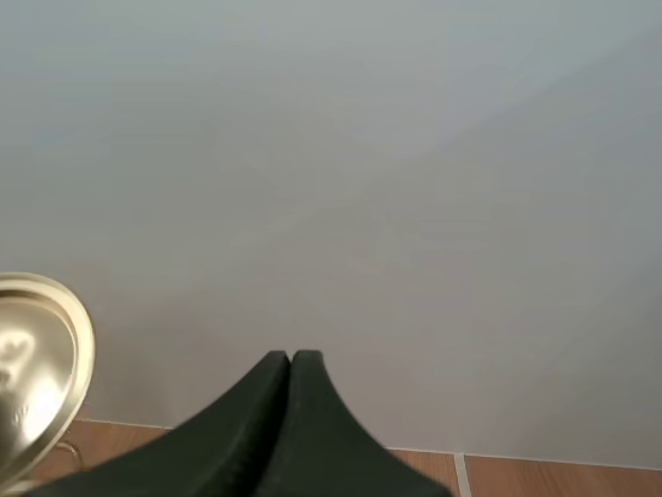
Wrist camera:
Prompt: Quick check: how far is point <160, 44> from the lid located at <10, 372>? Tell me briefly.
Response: Just about 25.5 cm.

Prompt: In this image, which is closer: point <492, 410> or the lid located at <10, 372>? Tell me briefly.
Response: The lid located at <10, 372>, I think.

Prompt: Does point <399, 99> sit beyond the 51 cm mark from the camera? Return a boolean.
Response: false

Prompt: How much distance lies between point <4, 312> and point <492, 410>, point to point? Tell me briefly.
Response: Roughly 46.8 cm.

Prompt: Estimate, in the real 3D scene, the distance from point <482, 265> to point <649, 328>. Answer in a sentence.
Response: It comes to 18.4 cm.

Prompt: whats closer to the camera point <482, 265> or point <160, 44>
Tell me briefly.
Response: Point <160, 44>.

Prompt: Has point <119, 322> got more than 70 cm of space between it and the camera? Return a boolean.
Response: false

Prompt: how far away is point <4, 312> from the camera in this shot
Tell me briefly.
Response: Maybe 36.5 cm.

